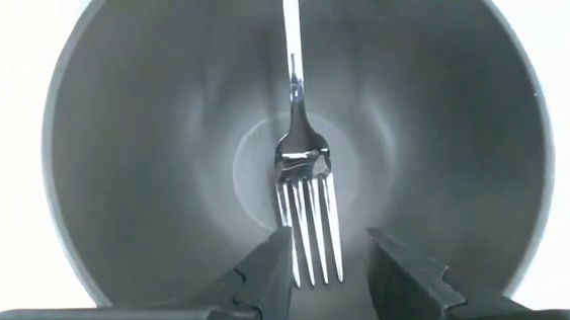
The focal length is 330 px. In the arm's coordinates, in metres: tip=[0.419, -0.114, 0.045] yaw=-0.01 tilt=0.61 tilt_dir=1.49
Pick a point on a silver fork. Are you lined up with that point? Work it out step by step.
Silver fork: at (303, 192)
Going straight down, the gripper lands at: (314, 248)
Offset right in the image ~ -0.006 m
Offset up in the image ~ 0.026 m
Image right, in the arm's axes = (cos(yaw), sin(yaw)) = (cos(-0.01), sin(-0.01)) = (1.000, -0.010)
Image up, in the arm's axes = (-sin(yaw), cos(yaw)) = (0.010, 1.000)
Move = offset right * image right + offset up * image up = -0.006 * (1.000, -0.010) + 0.026 * (0.010, 1.000) = (-0.006, 0.026) m
Goal = tip + move = (0.419, -0.114) + (-0.006, 0.026) = (0.413, -0.088) m
Length of the move = sqrt((-0.006)**2 + 0.026**2) = 0.027 m
Lined up (within 0.02 m)? 0.027 >= 0.02, so no
